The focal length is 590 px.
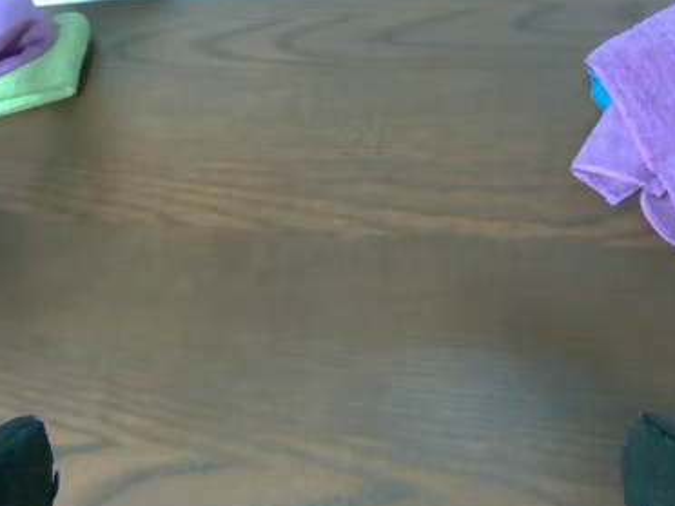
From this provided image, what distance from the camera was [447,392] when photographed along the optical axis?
365 mm

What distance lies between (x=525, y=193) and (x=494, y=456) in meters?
0.20

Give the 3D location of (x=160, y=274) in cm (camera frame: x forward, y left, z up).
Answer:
(45.9, 13.9, -1.7)

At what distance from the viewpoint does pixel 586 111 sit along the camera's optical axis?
0.48 metres

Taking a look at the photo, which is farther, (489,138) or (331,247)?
(489,138)

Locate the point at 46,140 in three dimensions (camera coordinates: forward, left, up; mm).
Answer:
(586, 294, 113)

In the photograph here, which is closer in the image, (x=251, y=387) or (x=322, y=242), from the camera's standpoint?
(x=251, y=387)

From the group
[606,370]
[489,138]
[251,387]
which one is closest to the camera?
[606,370]

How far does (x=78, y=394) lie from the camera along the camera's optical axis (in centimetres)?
41.1

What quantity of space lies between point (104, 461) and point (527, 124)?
40.2cm

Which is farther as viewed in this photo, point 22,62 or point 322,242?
point 22,62

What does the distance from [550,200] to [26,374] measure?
1.333 ft

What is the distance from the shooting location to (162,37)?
2.157 ft

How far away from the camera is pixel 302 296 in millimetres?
424

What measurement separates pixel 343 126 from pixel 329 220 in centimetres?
10.5

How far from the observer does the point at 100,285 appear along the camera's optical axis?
0.46 meters

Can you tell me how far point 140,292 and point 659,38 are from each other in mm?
416

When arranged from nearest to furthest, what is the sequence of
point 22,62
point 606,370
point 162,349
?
point 606,370 < point 162,349 < point 22,62

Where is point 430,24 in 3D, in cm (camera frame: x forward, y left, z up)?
(58.2, -9.3, 22.7)

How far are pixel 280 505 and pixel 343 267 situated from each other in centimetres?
16.7

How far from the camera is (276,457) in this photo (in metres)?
0.36

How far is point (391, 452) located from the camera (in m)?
0.35

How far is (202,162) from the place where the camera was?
52.4cm
